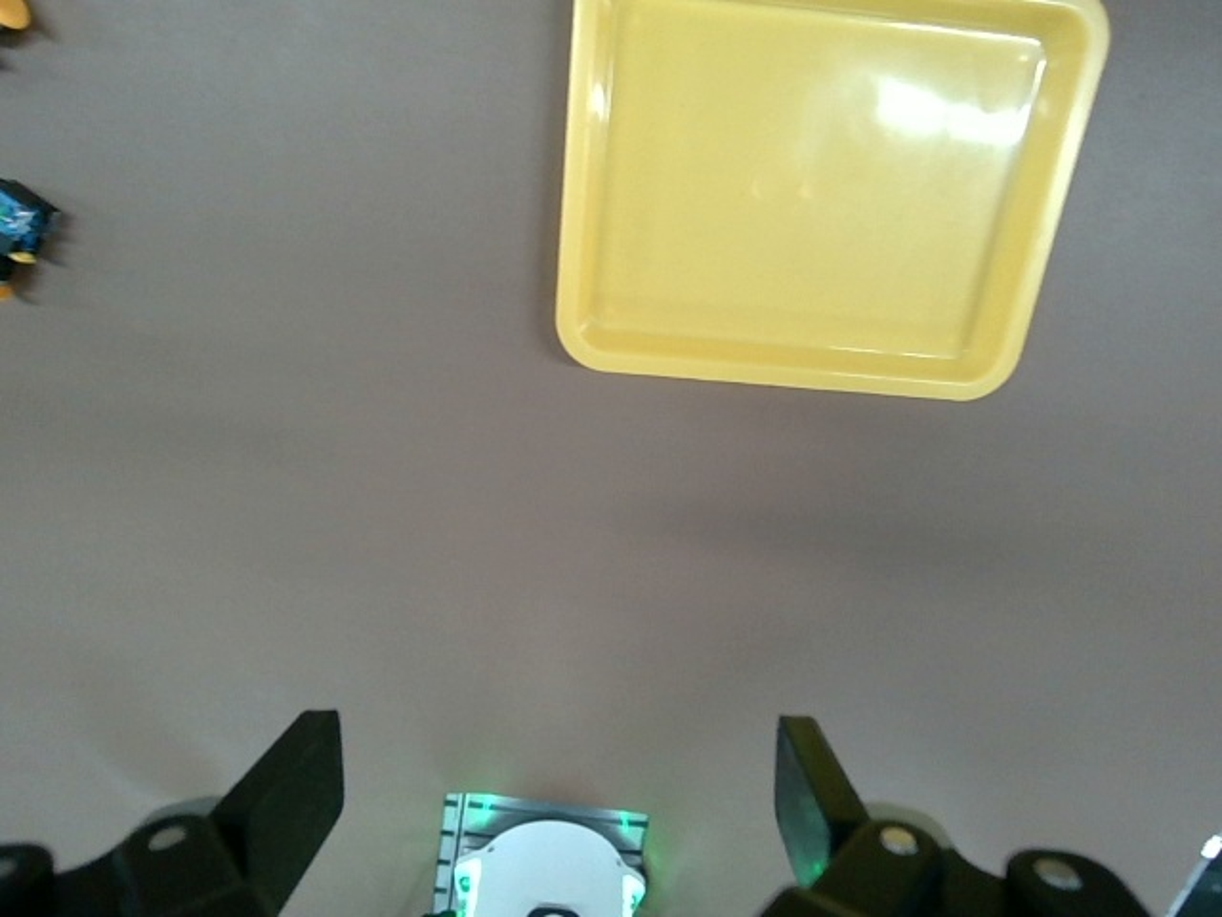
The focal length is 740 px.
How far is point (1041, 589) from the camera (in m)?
0.627
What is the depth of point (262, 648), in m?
0.635
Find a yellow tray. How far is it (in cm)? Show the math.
Location: (816, 190)
Edges: (566, 173), (1062, 201)
Apparent size = √((1062 − 566)² + (201 − 173)²) = 497 px
Actual size ≈ 33.2 cm
Depth = focal length × actual size / apparent size = 740 × 33.2 / 497 = 49.4 cm
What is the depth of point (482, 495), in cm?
58.8
